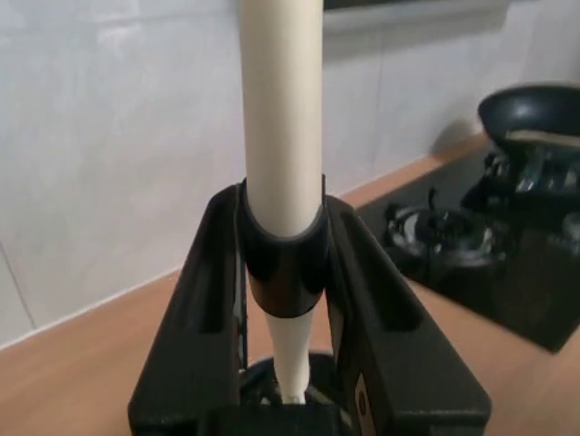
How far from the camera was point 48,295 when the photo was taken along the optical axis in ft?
1.987

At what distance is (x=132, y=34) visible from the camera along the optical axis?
564 millimetres

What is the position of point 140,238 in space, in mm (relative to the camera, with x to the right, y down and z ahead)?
(-255, 35, 687)

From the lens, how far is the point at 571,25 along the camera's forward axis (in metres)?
1.422

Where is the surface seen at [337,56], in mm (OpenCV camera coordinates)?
(83, -290, 763)

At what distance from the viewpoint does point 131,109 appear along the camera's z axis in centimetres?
59.9

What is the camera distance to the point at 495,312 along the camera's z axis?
1.851ft

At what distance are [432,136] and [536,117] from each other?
24.0 cm

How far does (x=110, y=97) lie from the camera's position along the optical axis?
22.46 inches

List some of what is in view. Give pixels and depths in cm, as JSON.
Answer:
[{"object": "pan", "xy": [556, 115], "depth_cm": 104.3}, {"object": "black gas hob", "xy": [535, 247], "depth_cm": 69.1}]

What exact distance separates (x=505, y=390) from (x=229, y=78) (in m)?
0.588

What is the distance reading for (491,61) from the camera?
46.32 inches

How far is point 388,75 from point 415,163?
0.877 feet

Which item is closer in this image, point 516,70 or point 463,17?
point 463,17

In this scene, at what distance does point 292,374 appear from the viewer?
13.5cm

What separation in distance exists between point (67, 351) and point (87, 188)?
235 millimetres

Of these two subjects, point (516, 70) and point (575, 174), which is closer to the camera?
point (575, 174)

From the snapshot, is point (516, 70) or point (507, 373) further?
point (516, 70)
